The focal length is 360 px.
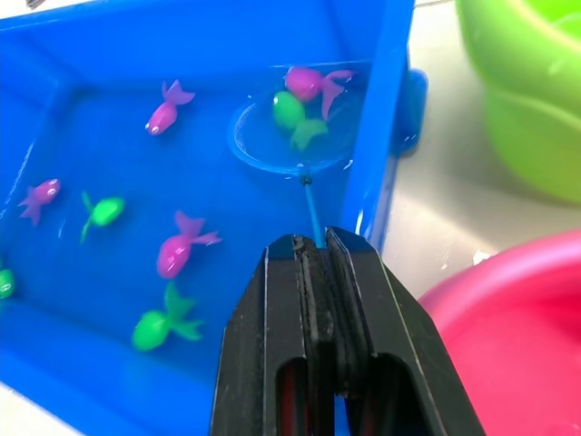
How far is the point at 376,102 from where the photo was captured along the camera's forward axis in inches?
4.79

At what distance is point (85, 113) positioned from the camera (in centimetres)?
27.9

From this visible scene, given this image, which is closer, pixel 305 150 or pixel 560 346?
pixel 560 346

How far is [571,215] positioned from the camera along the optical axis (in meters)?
0.15

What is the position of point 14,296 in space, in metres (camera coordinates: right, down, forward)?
(-0.200, 0.059, 0.255)

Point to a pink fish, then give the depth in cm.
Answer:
[310,81], 19.2 cm

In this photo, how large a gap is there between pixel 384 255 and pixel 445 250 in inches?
1.13

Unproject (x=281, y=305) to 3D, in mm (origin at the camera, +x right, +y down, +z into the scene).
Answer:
(-1, 15, 61)

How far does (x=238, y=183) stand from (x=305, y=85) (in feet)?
0.21

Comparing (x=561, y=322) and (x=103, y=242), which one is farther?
(x=103, y=242)

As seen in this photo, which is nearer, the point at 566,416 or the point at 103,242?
the point at 566,416

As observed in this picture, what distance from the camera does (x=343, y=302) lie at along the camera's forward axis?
0.07 metres

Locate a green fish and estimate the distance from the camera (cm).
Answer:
[292, 113], 19.1 cm

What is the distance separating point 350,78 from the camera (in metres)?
0.19

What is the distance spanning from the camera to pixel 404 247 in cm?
17.7

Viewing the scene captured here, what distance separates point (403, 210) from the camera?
0.18 metres

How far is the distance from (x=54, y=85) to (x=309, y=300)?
1.005 feet

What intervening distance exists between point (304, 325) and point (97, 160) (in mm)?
249

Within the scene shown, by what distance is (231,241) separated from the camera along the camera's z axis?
18.9 cm
